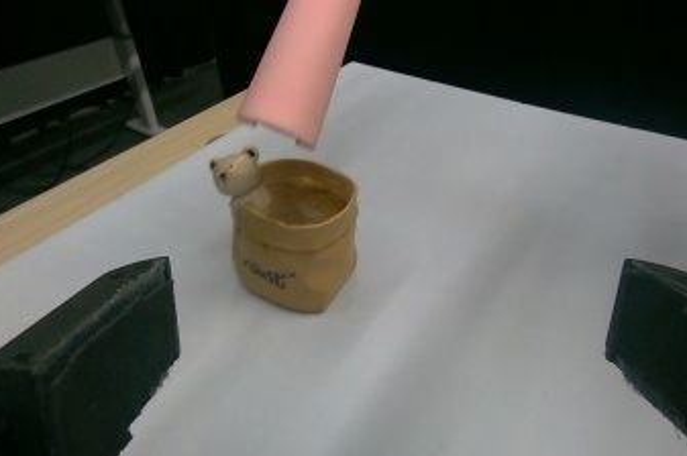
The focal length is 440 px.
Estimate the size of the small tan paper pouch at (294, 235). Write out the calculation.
Real span ≈ 9.9 cm
Endpoints: (294, 159), (294, 308)
Span in pixels = 308 - 159 = 149 px
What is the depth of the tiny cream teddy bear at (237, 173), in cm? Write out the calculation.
Real span ≈ 2.9 cm
Endpoints: (233, 154), (244, 204)
Span in pixels = √((244 - 233)² + (204 - 154)²) = 51 px
Distance from the camera = focal length × real span / span in pixels = 440 × 2.9 / 51 = 25.0 cm
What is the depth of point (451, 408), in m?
0.25
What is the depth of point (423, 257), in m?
0.34
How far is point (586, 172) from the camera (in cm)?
43.9
